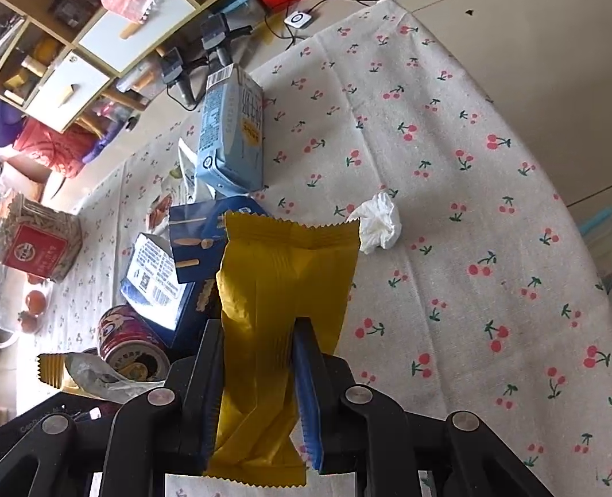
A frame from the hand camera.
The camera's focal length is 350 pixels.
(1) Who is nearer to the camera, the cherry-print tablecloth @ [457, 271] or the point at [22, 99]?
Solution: the cherry-print tablecloth @ [457, 271]
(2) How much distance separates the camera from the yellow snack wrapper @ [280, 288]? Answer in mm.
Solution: 120 millimeters
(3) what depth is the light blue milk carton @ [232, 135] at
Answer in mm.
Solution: 262 millimeters
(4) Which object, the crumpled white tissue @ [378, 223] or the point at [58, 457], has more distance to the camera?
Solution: the crumpled white tissue @ [378, 223]
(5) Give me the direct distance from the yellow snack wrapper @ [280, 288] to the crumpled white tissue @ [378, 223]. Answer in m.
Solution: 0.110 meters
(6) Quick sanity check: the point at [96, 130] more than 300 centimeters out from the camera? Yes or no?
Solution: no
